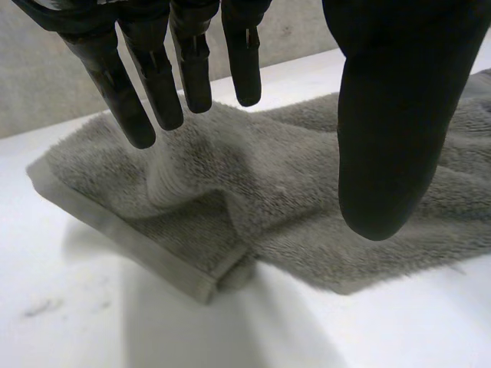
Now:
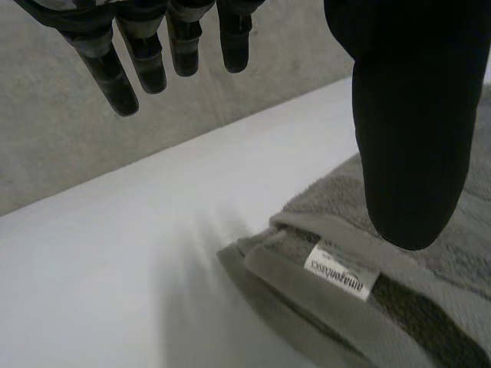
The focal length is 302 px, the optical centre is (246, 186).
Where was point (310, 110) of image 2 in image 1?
[295, 75]
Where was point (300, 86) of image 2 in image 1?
[289, 52]
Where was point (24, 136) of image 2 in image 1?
[22, 64]
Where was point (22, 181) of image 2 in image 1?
[18, 109]
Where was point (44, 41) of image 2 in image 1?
out of view
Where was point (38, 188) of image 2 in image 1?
[34, 118]
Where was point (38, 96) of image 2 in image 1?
[39, 27]
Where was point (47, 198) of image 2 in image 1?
[42, 129]
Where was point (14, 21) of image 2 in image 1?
out of view
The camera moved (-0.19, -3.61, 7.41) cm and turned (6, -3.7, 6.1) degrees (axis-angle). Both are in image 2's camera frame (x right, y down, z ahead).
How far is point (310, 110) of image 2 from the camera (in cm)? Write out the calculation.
In image 1: (295, 75)
Lens distortion: small
With the camera's turn undone = (295, 75) rotated by (-6, 3.7, -6.1) degrees = (303, 103)
Parallax in x = 303 - 310 = -7 px, too small to triangulate
Depth: about 64.5 cm
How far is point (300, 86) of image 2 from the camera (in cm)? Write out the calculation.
In image 1: (289, 52)
Lens distortion: small
With the camera's turn undone = (289, 52) rotated by (-6, 3.7, -6.1) degrees = (294, 83)
Parallax in x = 294 - 300 = -6 px, too small to triangulate
Depth: about 73.7 cm
